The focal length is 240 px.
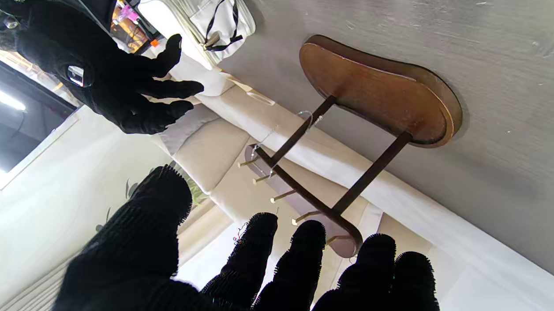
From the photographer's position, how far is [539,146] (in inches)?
8.01

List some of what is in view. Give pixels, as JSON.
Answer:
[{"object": "necklace", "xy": [265, 139]}]

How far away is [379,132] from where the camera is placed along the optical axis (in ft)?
1.294

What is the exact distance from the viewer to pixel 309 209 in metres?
0.326

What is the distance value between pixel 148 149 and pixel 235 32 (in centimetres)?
48.8

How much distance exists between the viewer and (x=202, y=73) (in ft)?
2.473

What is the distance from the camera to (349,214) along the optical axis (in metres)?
0.457

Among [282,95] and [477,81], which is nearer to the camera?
[477,81]

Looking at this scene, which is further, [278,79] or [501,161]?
[278,79]

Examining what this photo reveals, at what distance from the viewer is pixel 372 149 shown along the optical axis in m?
0.471

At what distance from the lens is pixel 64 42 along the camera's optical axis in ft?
0.716

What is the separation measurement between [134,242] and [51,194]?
2.944 ft

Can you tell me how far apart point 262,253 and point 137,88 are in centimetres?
25.7

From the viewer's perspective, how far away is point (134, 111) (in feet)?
0.842

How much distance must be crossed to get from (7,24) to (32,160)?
0.691 metres

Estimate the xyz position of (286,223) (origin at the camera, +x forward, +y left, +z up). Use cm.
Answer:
(51.4, -1.9, -14.8)

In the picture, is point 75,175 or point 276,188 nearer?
point 276,188

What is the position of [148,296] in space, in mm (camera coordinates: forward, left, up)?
(48, 27, -29)
